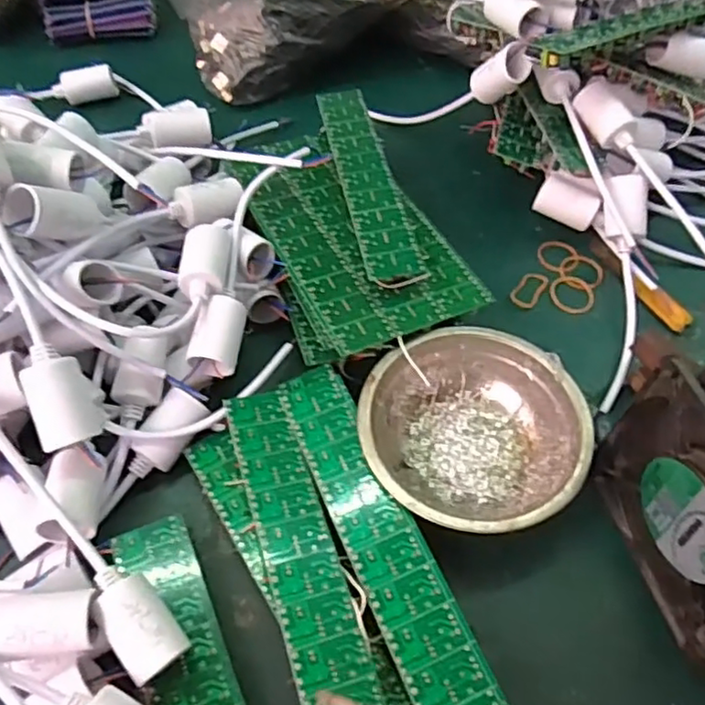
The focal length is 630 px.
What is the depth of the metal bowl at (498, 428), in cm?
37.5
